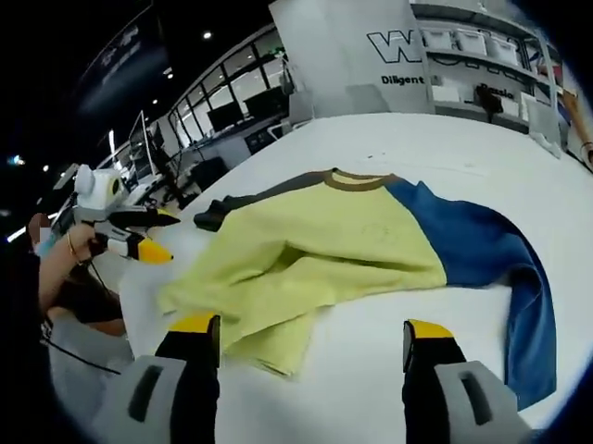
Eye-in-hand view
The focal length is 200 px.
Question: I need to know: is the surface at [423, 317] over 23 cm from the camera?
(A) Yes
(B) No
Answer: B

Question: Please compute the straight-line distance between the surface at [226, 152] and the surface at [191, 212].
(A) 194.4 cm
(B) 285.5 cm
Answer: A

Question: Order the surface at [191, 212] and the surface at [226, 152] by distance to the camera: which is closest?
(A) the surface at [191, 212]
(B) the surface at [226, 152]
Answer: A

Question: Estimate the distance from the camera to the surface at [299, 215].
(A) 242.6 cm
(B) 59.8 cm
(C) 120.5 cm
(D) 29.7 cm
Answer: D

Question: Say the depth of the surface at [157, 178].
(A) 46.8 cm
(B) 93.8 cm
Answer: A

